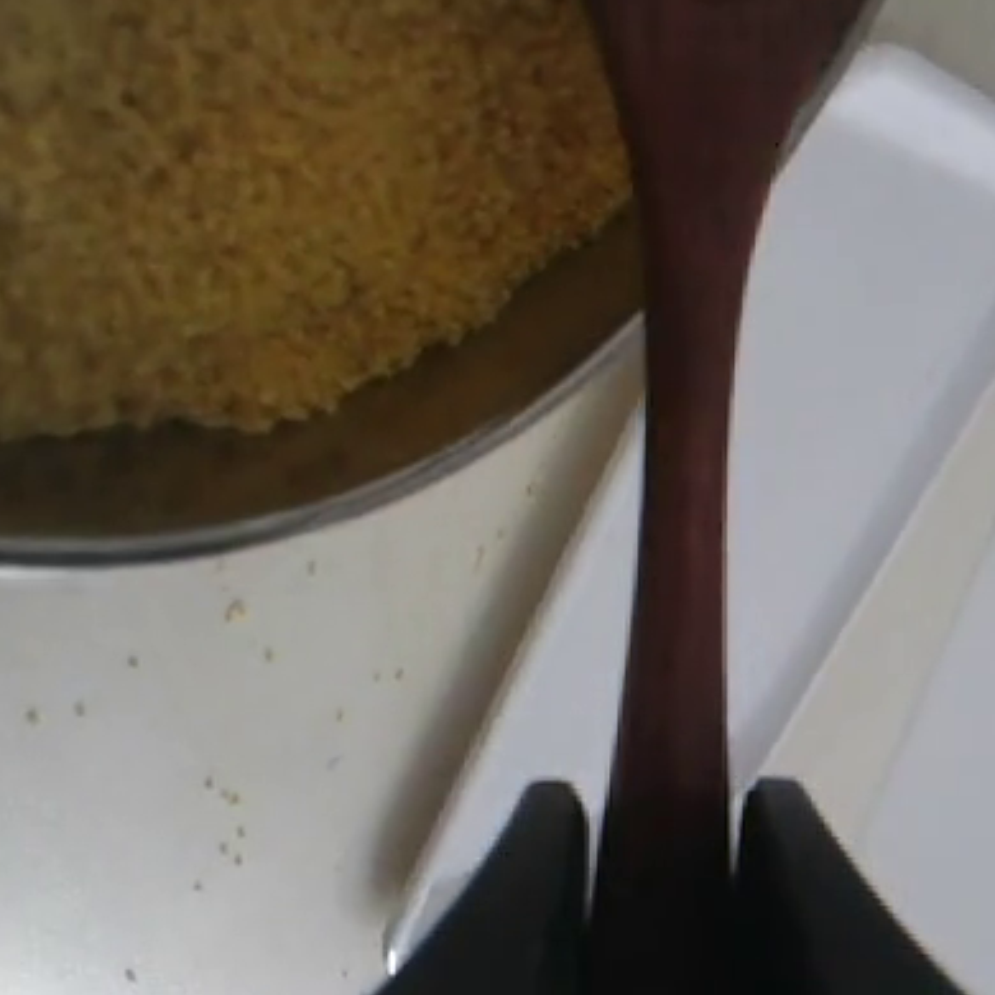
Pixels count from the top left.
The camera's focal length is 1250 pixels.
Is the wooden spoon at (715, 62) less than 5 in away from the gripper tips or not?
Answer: Yes
